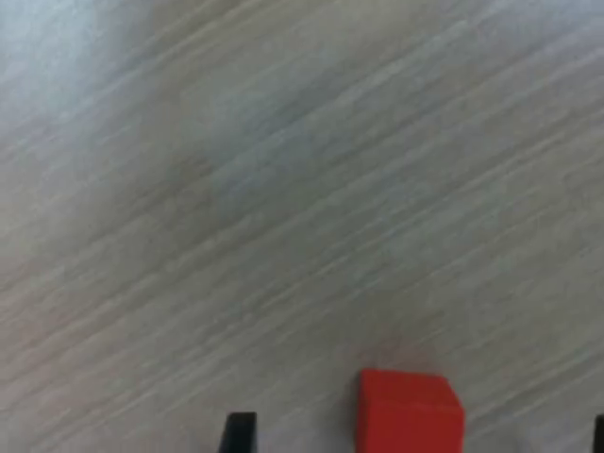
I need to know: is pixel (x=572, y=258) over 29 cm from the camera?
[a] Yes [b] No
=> [b]
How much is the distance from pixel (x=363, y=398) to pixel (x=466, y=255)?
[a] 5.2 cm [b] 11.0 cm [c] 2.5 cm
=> [a]
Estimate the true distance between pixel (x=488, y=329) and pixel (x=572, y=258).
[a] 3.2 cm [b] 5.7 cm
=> [a]
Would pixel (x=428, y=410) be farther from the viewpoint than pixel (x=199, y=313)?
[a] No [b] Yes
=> [a]
